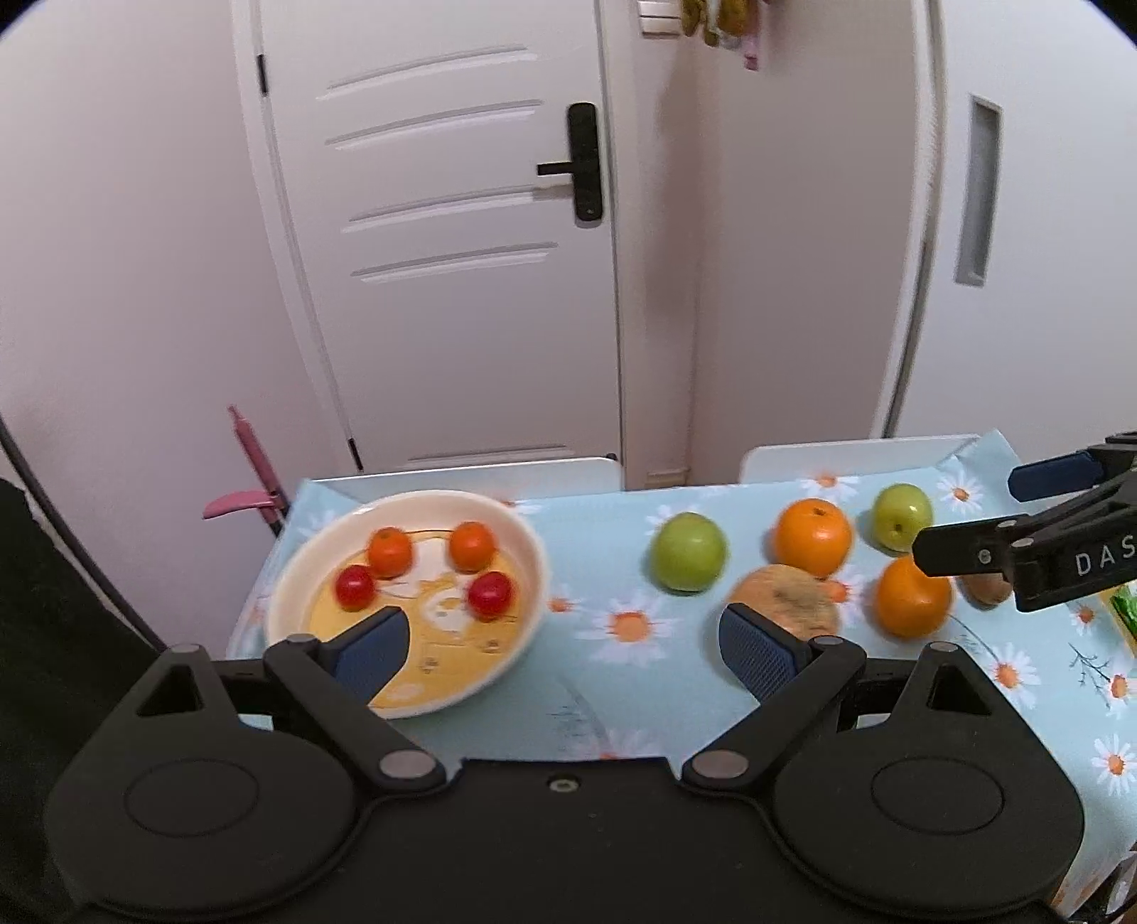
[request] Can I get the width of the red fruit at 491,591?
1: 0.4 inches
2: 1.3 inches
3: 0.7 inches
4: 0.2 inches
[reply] 2
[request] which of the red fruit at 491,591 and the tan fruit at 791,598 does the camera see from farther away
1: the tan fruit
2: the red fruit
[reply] 2
